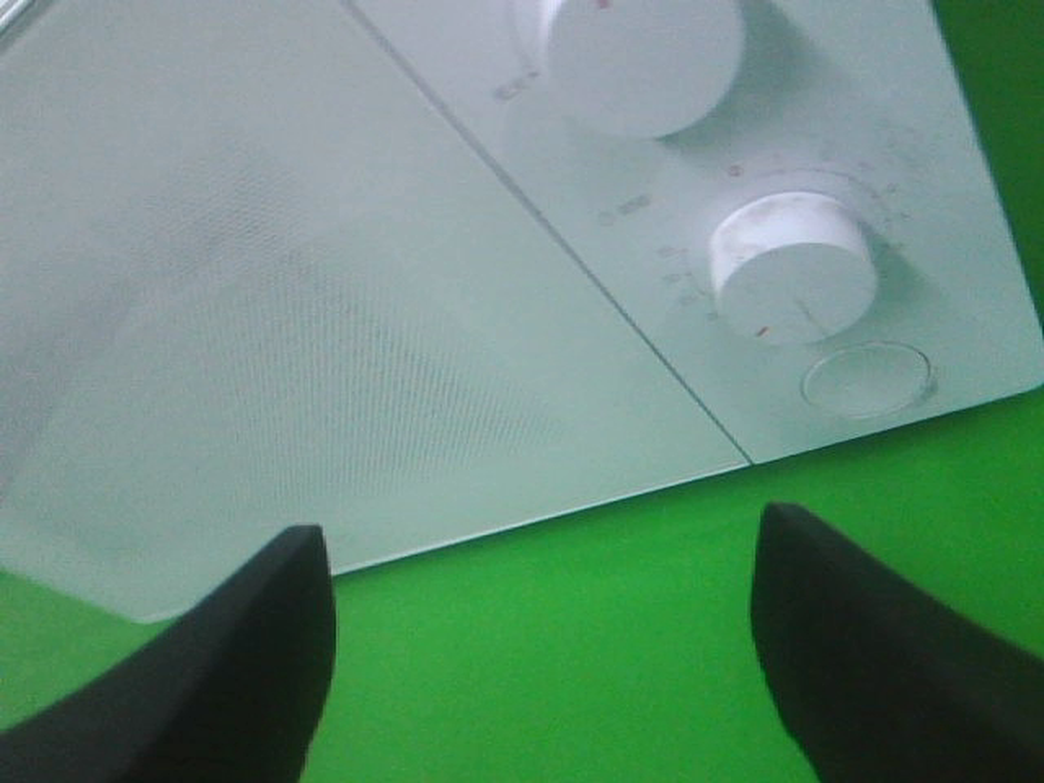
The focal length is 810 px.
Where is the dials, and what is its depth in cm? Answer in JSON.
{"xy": [795, 266], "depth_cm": 18.8}
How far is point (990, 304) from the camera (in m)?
0.213
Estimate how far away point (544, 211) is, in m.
0.202
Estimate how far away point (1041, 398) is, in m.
0.258
